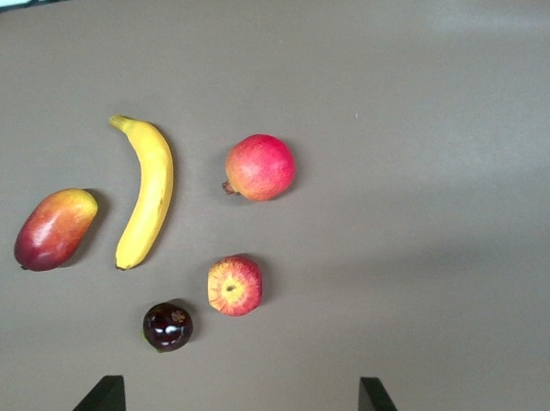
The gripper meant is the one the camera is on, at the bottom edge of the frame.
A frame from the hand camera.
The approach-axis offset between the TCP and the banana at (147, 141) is 318 millimetres.
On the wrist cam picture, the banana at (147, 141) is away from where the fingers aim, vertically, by 160 millimetres up.
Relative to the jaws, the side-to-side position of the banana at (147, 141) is 130 millimetres left.
